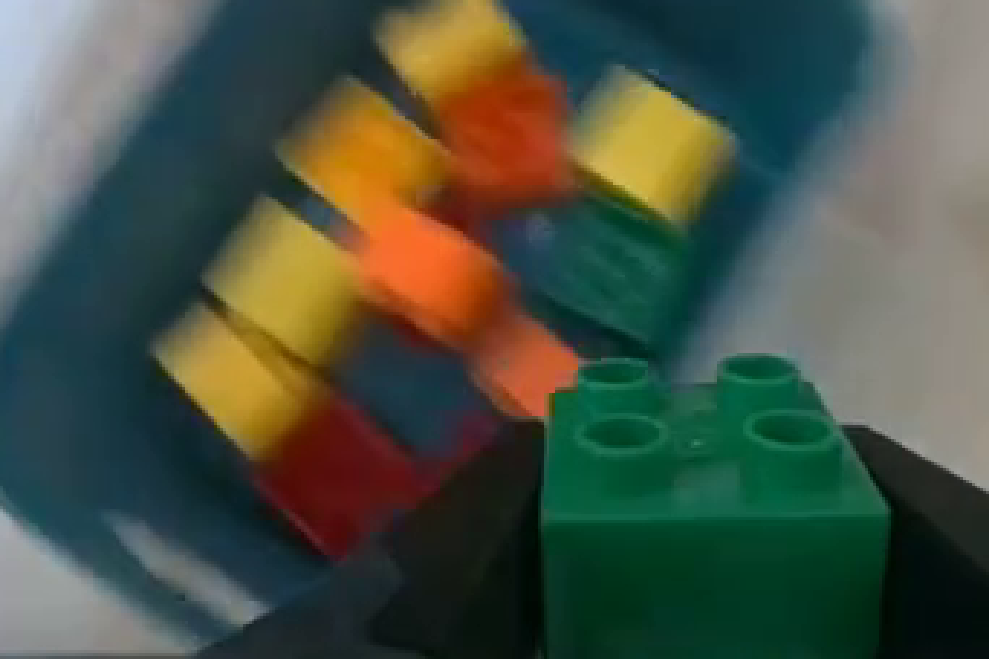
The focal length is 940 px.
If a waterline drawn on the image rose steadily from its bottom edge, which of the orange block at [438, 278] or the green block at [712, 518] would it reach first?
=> the green block
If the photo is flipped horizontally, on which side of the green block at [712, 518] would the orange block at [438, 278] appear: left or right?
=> right
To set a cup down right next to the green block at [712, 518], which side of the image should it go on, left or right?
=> right
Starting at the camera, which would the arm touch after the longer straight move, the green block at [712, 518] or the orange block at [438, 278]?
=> the orange block
